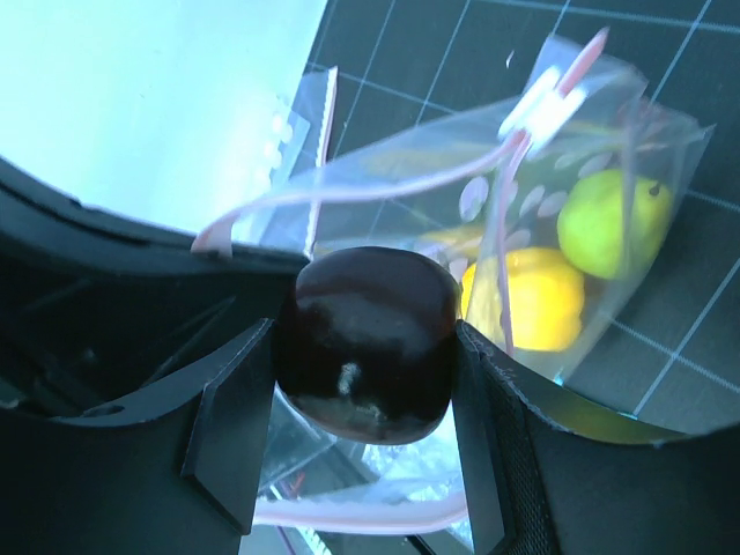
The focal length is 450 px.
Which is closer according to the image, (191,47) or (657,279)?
(657,279)

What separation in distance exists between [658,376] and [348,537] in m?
0.379

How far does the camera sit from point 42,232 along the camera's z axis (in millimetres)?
100

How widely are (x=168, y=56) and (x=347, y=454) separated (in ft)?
1.725

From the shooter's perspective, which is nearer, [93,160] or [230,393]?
[230,393]

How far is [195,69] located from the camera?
57.5cm

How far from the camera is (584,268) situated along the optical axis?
0.319 meters

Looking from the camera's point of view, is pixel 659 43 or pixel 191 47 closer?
pixel 659 43

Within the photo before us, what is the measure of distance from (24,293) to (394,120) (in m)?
0.451

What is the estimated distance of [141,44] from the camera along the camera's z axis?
524 millimetres

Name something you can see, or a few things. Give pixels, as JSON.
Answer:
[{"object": "pink strip", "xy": [348, 191]}]

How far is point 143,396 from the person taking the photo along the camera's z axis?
3.23 inches

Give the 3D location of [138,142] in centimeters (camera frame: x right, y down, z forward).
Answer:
(-30.0, -17.2, 57.6)

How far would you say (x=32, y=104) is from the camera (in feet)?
1.606

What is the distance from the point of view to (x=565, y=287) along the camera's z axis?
12.58 inches

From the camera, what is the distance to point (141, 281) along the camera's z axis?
0.117 metres

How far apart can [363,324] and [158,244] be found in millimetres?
67

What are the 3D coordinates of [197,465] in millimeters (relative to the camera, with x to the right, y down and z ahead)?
(-30, 33, 78)
